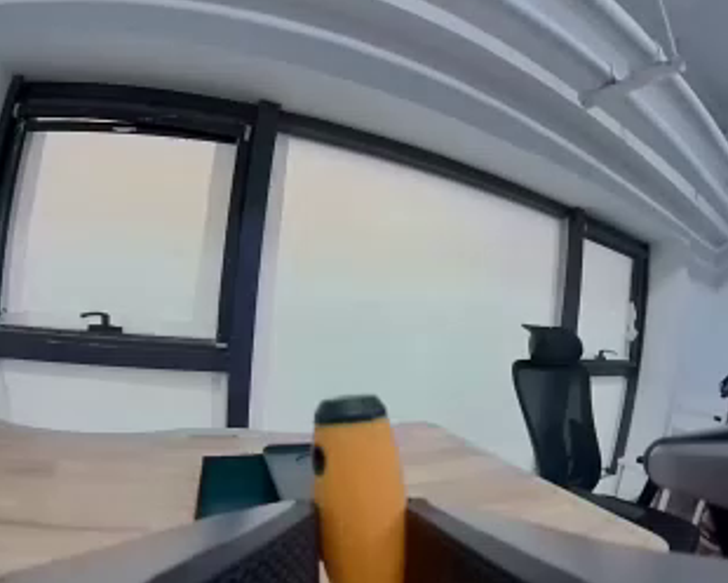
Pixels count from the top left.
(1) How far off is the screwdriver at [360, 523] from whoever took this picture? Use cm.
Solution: Around 9.2 cm.
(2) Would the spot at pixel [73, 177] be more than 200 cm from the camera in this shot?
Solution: No.
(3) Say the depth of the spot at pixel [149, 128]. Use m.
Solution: Around 1.004 m.
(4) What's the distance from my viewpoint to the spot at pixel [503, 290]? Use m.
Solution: Around 1.683 m.
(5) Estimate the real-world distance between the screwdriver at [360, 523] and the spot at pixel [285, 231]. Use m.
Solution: Around 1.224 m.
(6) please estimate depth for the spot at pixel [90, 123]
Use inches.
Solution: Around 36.5 in.
